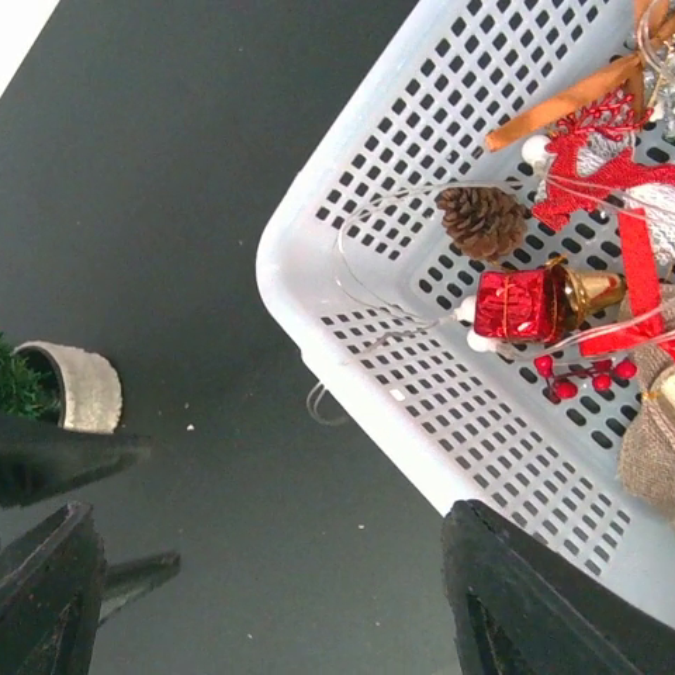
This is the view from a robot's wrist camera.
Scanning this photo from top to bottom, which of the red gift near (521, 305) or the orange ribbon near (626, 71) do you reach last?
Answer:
the red gift
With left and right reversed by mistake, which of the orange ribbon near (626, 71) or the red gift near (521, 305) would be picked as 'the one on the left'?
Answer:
the orange ribbon
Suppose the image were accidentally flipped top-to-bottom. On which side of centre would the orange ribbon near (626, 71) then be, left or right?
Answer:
right
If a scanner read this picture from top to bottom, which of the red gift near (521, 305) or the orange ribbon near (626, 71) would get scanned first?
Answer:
the orange ribbon
